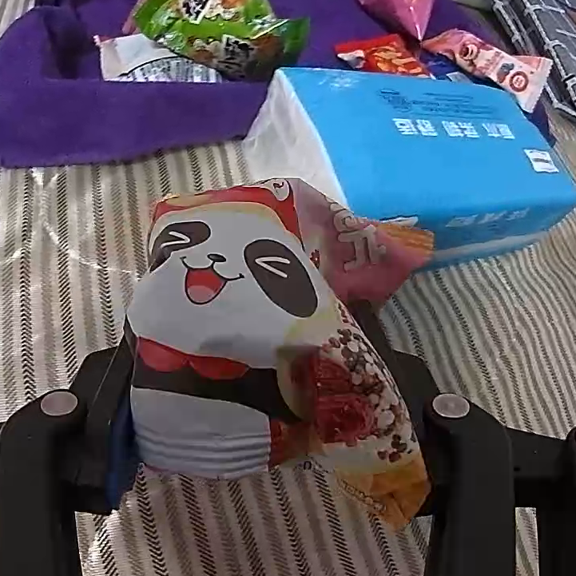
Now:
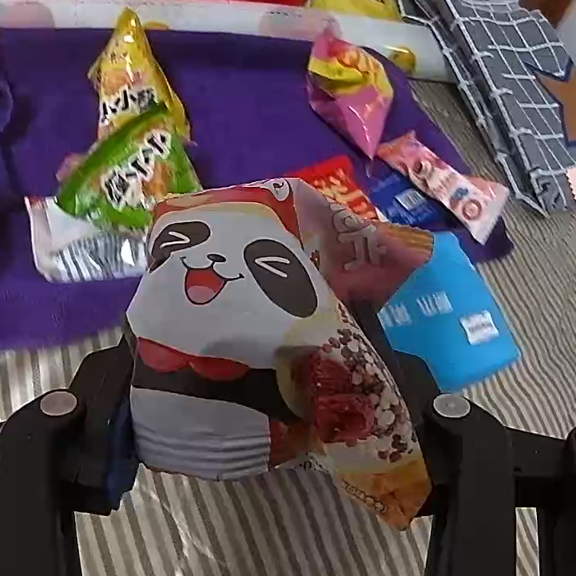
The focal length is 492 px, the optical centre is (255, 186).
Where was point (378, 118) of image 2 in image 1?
[425, 7]
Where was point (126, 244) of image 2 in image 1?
[198, 67]
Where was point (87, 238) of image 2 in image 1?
[159, 59]
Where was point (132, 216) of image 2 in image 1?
[209, 28]
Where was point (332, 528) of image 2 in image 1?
hidden
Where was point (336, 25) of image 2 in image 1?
out of view
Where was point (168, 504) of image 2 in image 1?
hidden
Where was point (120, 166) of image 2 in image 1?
out of view
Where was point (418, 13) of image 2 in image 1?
out of view
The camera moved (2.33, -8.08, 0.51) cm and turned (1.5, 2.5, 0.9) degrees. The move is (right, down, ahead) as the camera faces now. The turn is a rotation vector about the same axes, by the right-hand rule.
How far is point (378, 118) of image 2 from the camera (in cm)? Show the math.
In image 1: (425, 7)
Lens distortion: too large to triangulate
Depth by eye: about 34.3 cm
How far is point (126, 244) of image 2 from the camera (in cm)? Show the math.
In image 1: (198, 67)
Lens distortion: small
With the camera's turn undone = (198, 67) rotated by (-1.5, -2.5, -0.9) degrees = (175, 81)
Shift in y = 81 - 244 = -163 px
Pixels from centre = 81 - 186 = -105 px
Depth = (focal length * move down - pixels from centre * move ahead) / shift = (492 * (-8.08) - (-105) * 0.51) / (-163) = (-3975.36 - (-53.55)) / (-163) = -3921.81 / (-163) = 24.1 cm
